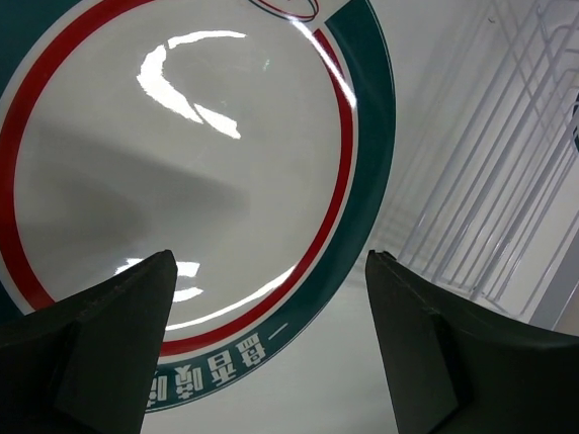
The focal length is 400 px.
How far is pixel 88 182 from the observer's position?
138mm

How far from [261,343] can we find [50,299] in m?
0.105

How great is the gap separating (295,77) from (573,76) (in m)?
0.381

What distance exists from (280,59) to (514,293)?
55.5 cm

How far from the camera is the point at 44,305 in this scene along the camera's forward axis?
139mm

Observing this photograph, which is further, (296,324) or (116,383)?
(296,324)

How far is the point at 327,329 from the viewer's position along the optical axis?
28.0 cm

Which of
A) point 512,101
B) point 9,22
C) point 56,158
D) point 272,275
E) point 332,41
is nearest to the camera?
point 9,22

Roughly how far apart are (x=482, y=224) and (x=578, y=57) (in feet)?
0.656

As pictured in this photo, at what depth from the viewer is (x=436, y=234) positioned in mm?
338

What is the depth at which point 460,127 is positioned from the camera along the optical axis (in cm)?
29.8

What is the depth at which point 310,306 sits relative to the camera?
0.224 m

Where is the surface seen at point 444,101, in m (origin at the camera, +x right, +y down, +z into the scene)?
(0.107, -0.080, 0.272)

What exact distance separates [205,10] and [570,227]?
721 mm

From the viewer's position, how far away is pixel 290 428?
0.979 feet

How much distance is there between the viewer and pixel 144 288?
0.116 metres

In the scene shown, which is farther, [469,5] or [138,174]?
[469,5]

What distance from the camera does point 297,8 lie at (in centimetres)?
15.4

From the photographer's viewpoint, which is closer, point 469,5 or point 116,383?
point 116,383

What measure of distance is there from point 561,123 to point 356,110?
1.193 feet

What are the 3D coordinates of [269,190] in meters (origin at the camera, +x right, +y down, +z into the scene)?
(-0.010, -0.013, 0.194)

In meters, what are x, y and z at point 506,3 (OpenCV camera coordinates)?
(0.154, -0.151, 0.277)

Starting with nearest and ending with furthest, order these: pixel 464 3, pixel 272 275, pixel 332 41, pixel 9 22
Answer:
1. pixel 9 22
2. pixel 332 41
3. pixel 272 275
4. pixel 464 3
